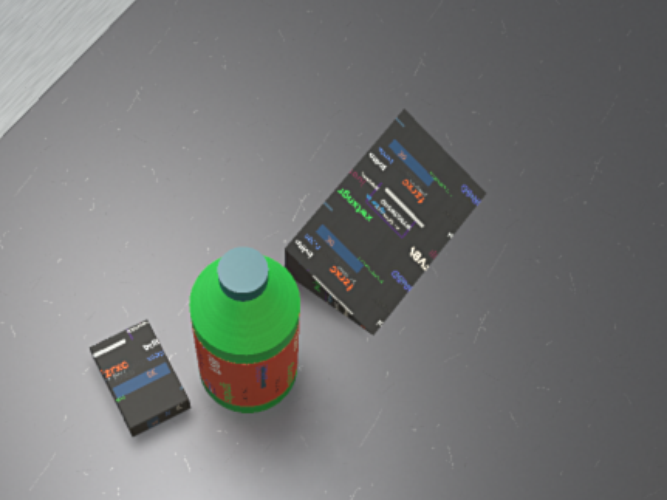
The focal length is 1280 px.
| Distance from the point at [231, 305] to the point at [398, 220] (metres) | 0.21 metres |
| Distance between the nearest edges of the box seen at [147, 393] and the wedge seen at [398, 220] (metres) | 0.11 metres |
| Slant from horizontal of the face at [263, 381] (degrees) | 90° |
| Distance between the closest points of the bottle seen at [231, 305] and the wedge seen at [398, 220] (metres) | 0.04 metres |
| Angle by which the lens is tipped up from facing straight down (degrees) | 26° |
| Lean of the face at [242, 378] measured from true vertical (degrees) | 0° |
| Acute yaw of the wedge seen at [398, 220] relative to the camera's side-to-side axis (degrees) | 53° |
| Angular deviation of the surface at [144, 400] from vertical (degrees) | 90° |
